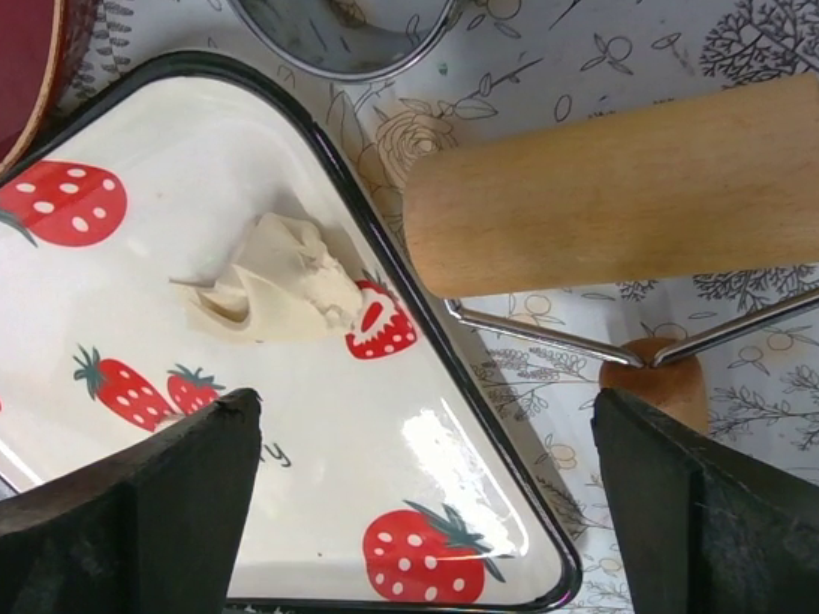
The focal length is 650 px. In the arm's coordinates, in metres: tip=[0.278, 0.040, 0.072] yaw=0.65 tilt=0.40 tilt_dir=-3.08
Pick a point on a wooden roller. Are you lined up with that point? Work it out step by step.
Wooden roller: pixel (619, 183)
Going straight down, the gripper lands at: (471, 309)
Gap right in the picture ≈ 0.032 m
Gap up in the picture ≈ 0.044 m
Picture right, in the arm's axes = (cos(yaw), sin(yaw)) = (cos(0.65), sin(0.65)) = (0.796, 0.605)
Picture up, in the arm's axes = (-sin(yaw), cos(yaw)) = (-0.605, 0.796)
Move = gap right × picture right + gap up × picture up = 0.032 × (0.796, 0.605) + 0.044 × (-0.605, 0.796) = (-0.001, 0.054) m
Goal = tip + move = (0.278, 0.040) + (-0.001, 0.054) = (0.277, 0.094) m
Distance to move = √((-0.001)² + 0.054²) = 0.054 m
Lined up (within 0.02 m)? 0.054 ≥ 0.02, so no
